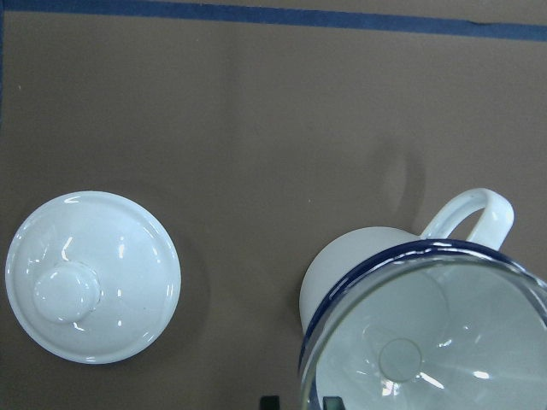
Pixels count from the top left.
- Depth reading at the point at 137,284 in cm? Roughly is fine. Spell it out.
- twenty-three centimetres
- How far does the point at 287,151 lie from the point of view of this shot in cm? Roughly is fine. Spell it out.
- twenty-five centimetres
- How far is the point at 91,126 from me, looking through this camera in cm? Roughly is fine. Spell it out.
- twenty-five centimetres
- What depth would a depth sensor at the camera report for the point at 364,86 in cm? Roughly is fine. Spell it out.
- twenty-five centimetres
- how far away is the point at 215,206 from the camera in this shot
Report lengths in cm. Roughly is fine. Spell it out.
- twenty-five centimetres
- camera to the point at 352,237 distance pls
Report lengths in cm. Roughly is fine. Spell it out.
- twenty-five centimetres
